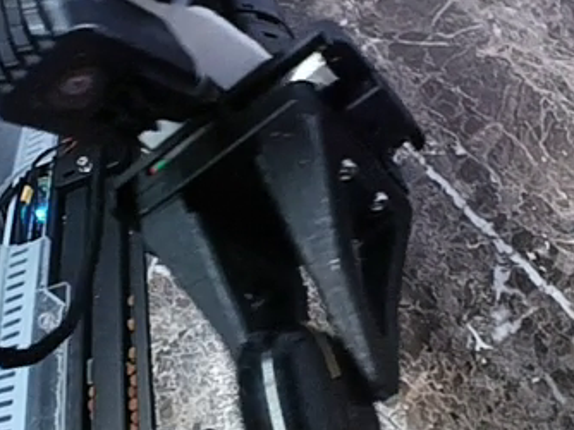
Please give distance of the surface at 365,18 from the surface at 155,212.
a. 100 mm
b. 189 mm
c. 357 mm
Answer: c
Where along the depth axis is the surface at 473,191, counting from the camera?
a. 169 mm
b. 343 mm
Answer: b
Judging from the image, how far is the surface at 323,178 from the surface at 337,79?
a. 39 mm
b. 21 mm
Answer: a
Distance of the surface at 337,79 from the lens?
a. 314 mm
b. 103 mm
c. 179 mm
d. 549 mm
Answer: c
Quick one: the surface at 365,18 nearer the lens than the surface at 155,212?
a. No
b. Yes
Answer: a
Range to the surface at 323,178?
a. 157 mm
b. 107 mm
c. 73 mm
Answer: a
